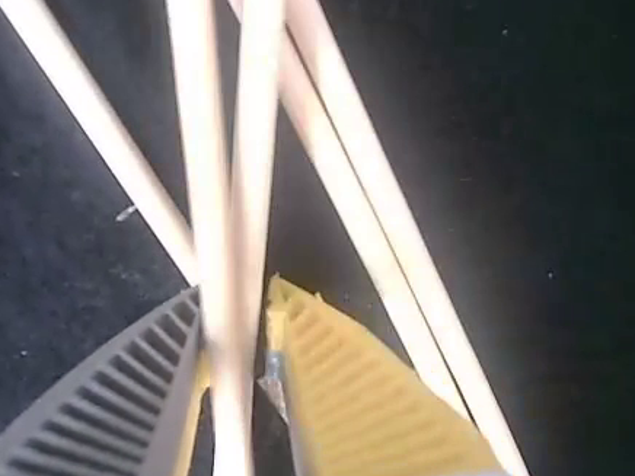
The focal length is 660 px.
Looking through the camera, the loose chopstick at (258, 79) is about 10.1 centimetres away.
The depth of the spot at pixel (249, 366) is 12.5 centimetres.
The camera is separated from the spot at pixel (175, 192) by 11.8 centimetres.
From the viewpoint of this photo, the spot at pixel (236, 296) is 11.8 centimetres away.
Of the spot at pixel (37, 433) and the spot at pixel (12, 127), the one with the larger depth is the spot at pixel (12, 127).
